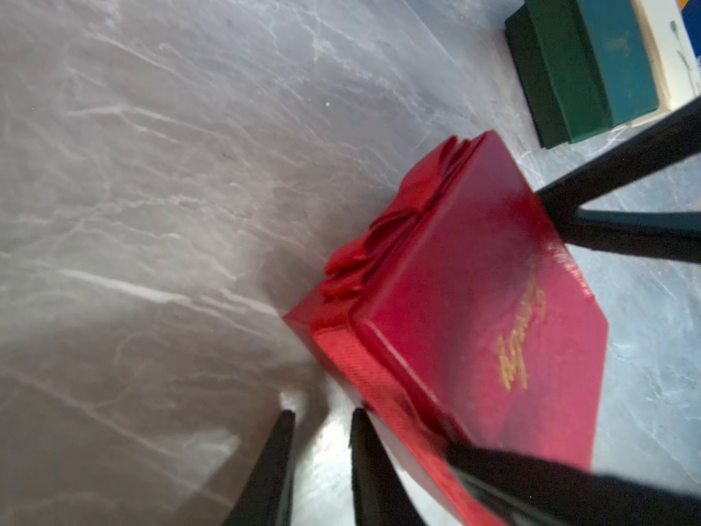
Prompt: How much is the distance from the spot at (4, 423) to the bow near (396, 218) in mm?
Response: 105mm.

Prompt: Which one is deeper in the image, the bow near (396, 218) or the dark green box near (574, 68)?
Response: The dark green box.

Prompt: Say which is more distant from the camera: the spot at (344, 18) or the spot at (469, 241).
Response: The spot at (344, 18).

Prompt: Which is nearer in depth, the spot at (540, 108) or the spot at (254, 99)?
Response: The spot at (254, 99).

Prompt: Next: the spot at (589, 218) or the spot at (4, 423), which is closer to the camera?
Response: The spot at (4, 423).

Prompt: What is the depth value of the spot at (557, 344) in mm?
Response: 96mm.

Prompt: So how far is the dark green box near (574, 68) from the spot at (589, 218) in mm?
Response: 121mm.

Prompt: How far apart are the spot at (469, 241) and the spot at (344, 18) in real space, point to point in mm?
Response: 113mm.

